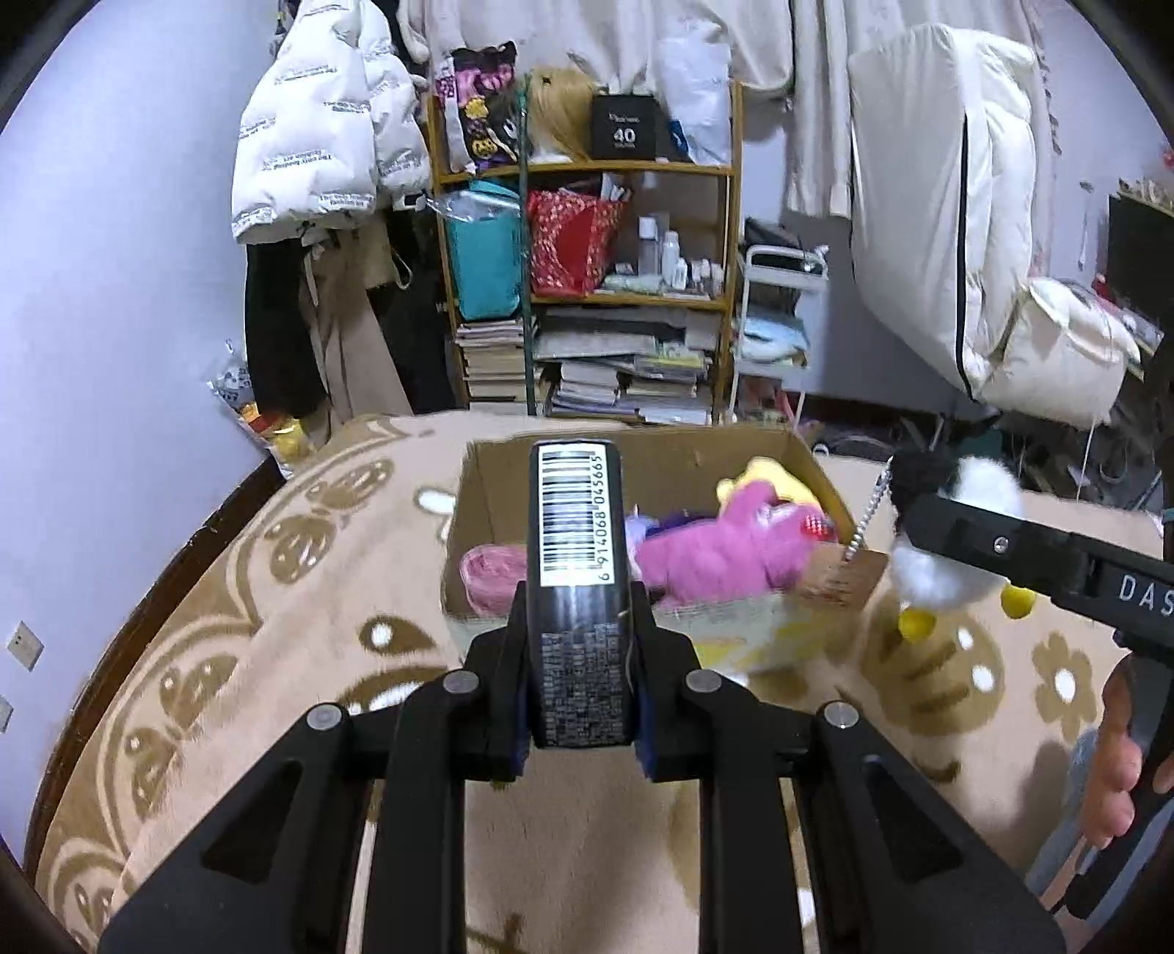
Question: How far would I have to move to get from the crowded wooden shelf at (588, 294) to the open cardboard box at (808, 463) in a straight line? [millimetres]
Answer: The straight-line distance between the crowded wooden shelf at (588, 294) and the open cardboard box at (808, 463) is 823 millimetres.

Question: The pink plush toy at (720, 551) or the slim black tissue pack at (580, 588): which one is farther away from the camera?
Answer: Between the pink plush toy at (720, 551) and the slim black tissue pack at (580, 588), the object deeper in the scene is the pink plush toy.

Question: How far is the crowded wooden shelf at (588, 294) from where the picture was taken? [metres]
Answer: From the lens, the crowded wooden shelf at (588, 294) is about 0.991 metres away.

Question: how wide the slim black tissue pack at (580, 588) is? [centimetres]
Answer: The physical width of the slim black tissue pack at (580, 588) comes out to 1.9 centimetres.

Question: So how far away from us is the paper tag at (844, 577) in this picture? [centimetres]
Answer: In camera coordinates, the paper tag at (844, 577) has a depth of 18.8 centimetres.

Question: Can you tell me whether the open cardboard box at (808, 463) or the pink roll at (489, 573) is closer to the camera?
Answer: Of the two, the open cardboard box at (808, 463) and the pink roll at (489, 573), the one nearest the camera is the pink roll.

